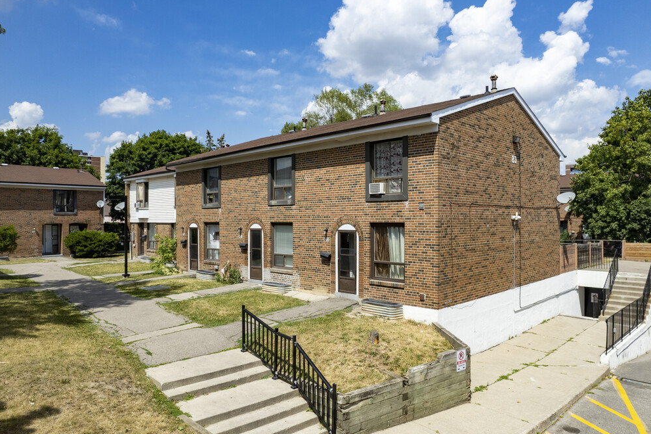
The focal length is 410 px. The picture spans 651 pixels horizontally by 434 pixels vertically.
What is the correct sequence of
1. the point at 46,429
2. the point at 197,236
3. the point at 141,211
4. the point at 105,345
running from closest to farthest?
1. the point at 46,429
2. the point at 105,345
3. the point at 197,236
4. the point at 141,211

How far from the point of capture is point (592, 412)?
9.04 metres

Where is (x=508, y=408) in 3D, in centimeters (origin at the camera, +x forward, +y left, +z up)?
(880, -394, -411)

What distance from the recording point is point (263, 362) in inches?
342

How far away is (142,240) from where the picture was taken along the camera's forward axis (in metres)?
28.5

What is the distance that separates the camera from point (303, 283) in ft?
48.2

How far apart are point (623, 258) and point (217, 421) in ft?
91.7

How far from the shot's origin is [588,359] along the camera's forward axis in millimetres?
12263

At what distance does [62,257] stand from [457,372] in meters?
31.6

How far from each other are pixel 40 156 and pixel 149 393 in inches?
1845

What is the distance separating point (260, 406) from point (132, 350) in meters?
3.62

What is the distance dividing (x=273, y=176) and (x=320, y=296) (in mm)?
5106

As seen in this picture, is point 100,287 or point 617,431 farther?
point 100,287

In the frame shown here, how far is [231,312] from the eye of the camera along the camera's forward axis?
12.3m

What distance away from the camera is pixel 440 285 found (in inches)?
442

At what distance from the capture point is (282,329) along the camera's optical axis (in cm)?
1033

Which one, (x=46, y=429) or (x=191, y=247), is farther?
(x=191, y=247)

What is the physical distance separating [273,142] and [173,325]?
24.0 feet

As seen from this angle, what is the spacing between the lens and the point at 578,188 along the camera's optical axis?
2934cm

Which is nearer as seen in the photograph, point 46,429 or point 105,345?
point 46,429

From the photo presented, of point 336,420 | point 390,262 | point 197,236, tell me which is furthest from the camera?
point 197,236

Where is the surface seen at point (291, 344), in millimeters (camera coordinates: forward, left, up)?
(9295, 774, -2867)

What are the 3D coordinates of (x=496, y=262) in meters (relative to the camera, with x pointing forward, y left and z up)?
(13.57, -5.67, -1.52)
